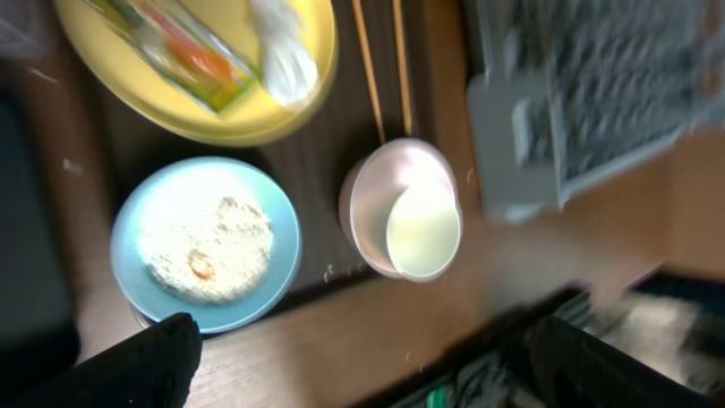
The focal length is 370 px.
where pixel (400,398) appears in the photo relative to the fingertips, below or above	Below.
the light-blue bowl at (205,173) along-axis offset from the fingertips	172 mm.
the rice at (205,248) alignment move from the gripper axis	Left by 122 mm and down by 81 mm.
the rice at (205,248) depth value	280 mm.
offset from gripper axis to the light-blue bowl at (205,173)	Left by 113 mm and down by 23 mm.
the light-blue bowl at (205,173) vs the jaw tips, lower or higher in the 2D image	Higher.
